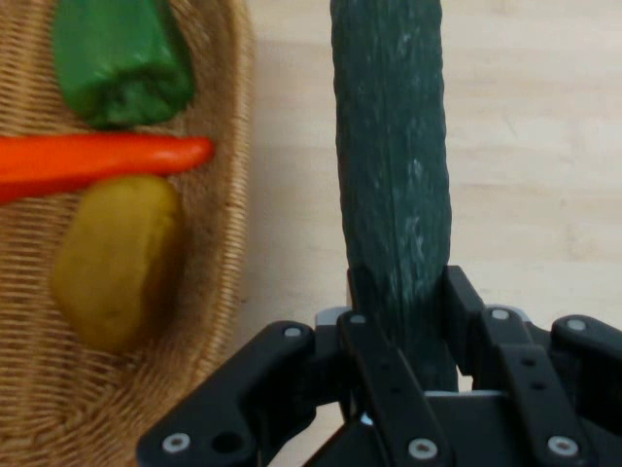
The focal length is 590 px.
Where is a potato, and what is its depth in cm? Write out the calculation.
Pixel: (117, 258)
Endpoints: (94, 348), (144, 175)
Size in the image = sqrt((144 - 94)**2 + (348 - 175)**2) = 180 px
True size ~ 9.0 cm
Depth = focal length * true size / size in the image = 590 * 9.0 / 180 = 29.5 cm
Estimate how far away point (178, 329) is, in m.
0.318
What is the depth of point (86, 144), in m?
0.322
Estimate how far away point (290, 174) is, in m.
0.354
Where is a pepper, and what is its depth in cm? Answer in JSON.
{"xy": [117, 57], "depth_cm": 30.0}
